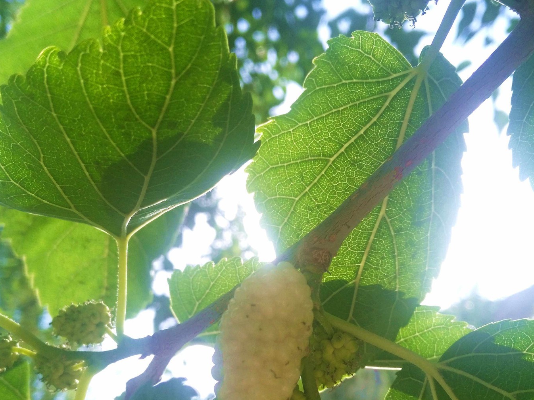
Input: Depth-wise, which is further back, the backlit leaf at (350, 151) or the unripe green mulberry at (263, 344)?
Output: the backlit leaf
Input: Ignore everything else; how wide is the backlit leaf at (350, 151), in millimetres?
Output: 45 millimetres
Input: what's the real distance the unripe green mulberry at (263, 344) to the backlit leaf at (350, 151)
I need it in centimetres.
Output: 4.9 centimetres
